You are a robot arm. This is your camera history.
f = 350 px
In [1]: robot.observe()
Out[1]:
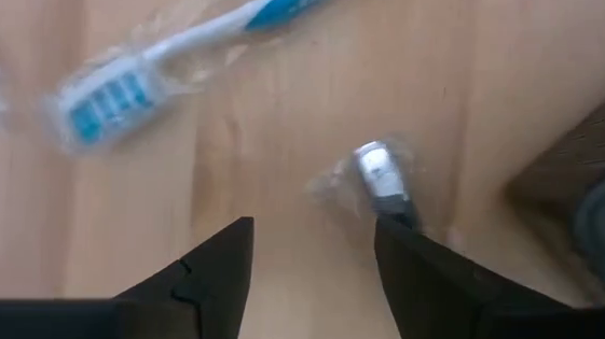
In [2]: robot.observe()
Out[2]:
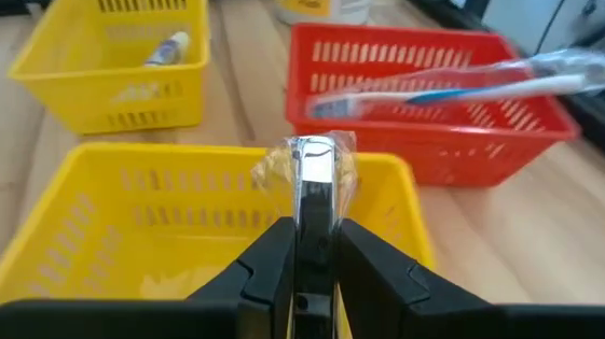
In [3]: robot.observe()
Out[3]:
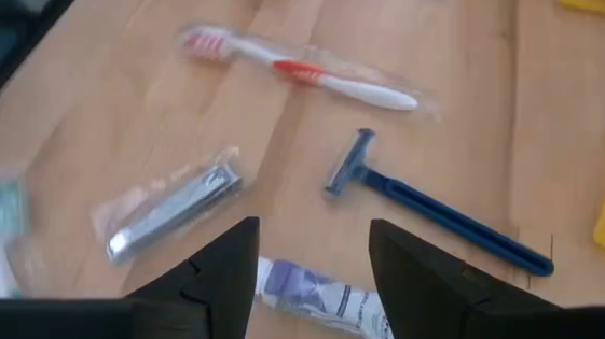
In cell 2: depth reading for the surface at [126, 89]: 0.213 metres
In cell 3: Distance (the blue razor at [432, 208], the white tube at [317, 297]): 0.079 metres
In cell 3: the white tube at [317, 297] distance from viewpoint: 0.153 metres
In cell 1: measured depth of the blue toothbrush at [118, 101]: 0.107 metres
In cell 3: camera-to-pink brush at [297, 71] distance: 0.229 metres
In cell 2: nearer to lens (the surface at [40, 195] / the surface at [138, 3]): the surface at [40, 195]
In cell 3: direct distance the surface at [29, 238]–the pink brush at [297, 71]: 0.184 metres
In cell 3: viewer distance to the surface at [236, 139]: 0.212 metres
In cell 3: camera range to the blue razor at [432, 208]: 0.187 metres
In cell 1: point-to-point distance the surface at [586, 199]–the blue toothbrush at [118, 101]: 0.123 metres
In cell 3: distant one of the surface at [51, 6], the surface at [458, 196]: the surface at [51, 6]
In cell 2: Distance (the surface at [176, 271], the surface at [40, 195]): 0.105 metres
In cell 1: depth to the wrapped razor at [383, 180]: 0.123 metres
